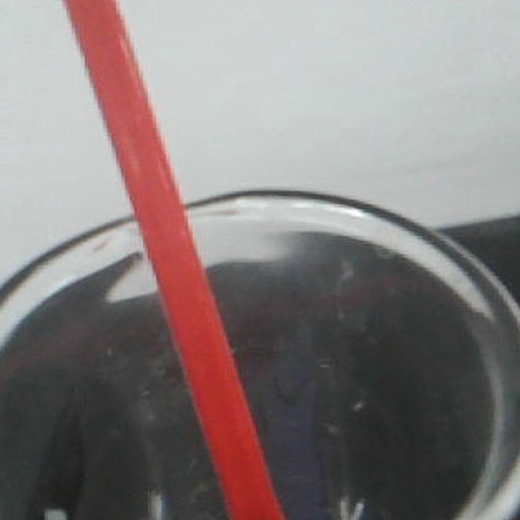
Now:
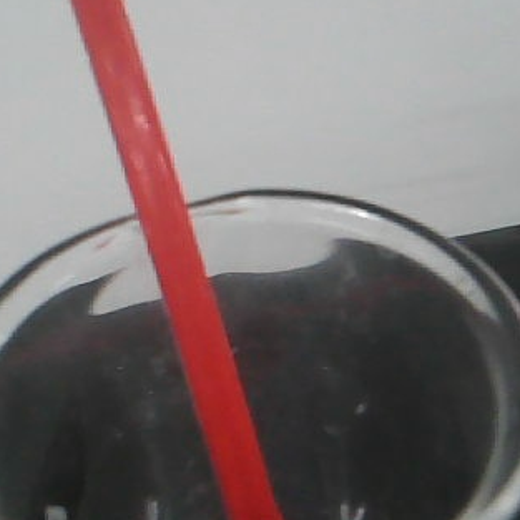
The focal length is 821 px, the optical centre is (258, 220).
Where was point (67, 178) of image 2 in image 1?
[58, 158]
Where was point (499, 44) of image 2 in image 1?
[505, 28]
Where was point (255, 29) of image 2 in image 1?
[254, 7]
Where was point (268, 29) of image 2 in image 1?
[268, 8]
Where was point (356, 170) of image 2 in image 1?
[355, 155]
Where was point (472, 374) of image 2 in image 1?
on the gripper
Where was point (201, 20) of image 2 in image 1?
out of view
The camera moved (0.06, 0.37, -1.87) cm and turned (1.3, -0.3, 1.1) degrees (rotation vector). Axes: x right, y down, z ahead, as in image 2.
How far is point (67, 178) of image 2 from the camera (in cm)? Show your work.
Match in image 1: (58, 158)
Lens distortion: small
Corrected for the turn = (58, 158) rotated by (-1.3, 0.3, -1.1) degrees = (62, 181)
Shift in x = 62 - 67 = -5 px, too small to triangulate
Depth ≈ 82.6 cm
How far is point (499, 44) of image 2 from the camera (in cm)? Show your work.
Match in image 1: (505, 28)
Lens distortion: small
Corrected for the turn = (505, 28) rotated by (-1.3, 0.3, -1.1) degrees = (505, 43)
Shift in x = 505 - 499 = 6 px, too small to triangulate
Depth ≈ 81.4 cm
